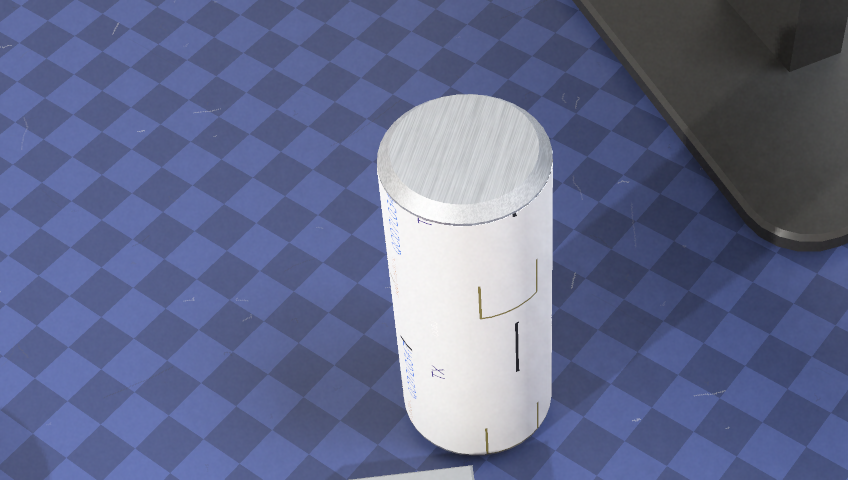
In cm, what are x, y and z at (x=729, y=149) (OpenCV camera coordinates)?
(12.2, -3.6, 64.9)

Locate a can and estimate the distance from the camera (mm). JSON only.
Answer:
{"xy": [470, 269], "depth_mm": 491}

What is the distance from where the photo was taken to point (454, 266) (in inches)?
19.32

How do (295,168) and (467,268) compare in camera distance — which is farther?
(295,168)

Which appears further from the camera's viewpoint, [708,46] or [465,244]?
[708,46]

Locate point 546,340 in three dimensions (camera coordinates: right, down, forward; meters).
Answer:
(0.041, 0.034, 0.546)

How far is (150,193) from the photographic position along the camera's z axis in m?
0.665

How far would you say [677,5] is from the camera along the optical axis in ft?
2.310

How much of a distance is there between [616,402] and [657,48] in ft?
0.571

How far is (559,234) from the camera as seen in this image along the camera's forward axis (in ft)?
2.097

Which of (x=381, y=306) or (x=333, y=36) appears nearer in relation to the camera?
(x=381, y=306)

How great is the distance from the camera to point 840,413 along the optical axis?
0.579 meters

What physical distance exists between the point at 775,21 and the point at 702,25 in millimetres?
36

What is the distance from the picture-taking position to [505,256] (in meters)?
0.490

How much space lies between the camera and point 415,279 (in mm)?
504

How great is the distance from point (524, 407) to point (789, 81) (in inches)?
7.99

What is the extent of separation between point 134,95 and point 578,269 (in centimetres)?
21.2

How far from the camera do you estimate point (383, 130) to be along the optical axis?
0.680 metres
